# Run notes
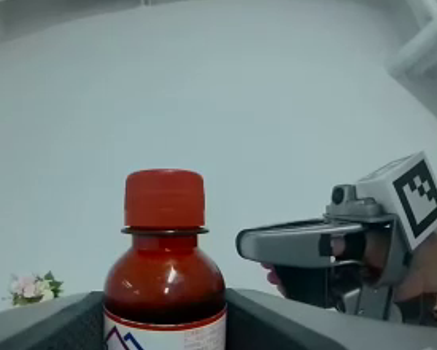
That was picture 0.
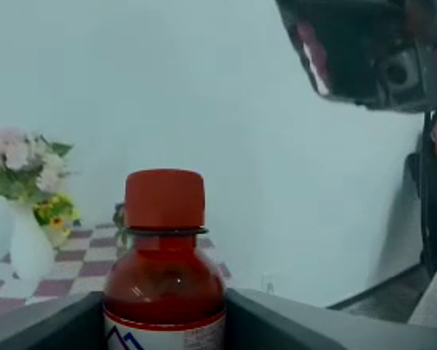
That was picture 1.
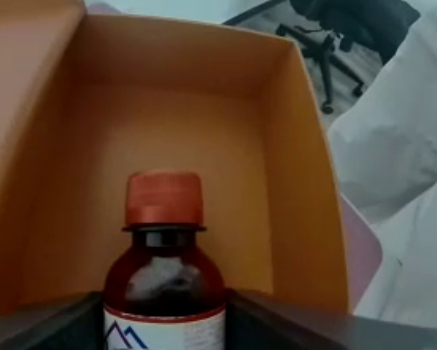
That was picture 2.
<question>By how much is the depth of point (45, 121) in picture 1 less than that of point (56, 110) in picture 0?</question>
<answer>480 mm</answer>
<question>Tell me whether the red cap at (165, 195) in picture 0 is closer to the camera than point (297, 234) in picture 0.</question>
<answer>Yes</answer>
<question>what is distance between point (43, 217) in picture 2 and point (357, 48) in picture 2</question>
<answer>2014 mm</answer>
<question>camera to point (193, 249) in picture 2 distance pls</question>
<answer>86 mm</answer>
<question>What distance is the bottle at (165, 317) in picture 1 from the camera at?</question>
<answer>88 mm</answer>
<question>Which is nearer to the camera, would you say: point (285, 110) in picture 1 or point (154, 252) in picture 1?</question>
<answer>Point (154, 252) in picture 1</answer>
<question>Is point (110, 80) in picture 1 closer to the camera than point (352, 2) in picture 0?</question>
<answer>Yes</answer>
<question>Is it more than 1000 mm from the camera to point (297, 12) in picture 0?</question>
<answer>Yes</answer>
